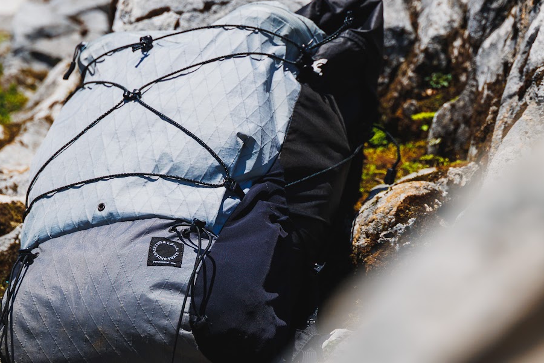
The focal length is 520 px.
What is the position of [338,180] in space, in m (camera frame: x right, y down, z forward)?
(0.59, -0.01, 4.57)

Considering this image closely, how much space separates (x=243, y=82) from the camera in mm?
4202

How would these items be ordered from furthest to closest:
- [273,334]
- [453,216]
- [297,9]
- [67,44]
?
[67,44] > [297,9] > [453,216] > [273,334]

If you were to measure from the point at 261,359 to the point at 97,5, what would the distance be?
38.1 feet

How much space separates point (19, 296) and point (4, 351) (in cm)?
40

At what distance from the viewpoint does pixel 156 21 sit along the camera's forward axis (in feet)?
21.6

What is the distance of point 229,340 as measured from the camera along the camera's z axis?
3.45m

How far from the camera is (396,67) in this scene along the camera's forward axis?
689 centimetres

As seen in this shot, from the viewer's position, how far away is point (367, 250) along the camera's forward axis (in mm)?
4333

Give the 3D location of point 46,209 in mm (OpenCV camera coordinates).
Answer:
(-1758, 215, 4106)

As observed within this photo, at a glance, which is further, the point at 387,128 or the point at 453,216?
the point at 387,128

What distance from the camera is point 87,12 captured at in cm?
1272

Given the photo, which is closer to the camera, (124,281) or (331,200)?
(124,281)

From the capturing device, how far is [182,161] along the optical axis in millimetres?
3908

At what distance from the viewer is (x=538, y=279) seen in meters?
0.85

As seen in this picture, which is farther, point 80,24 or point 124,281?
point 80,24

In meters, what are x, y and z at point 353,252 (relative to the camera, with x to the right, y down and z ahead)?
(0.69, 0.60, 4.41)

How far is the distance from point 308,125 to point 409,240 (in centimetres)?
126

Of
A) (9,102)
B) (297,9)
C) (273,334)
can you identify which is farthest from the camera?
(9,102)

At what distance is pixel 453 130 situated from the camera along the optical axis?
5837 millimetres

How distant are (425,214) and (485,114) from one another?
62.7 inches

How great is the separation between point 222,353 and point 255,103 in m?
1.90

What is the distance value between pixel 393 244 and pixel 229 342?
5.26 feet
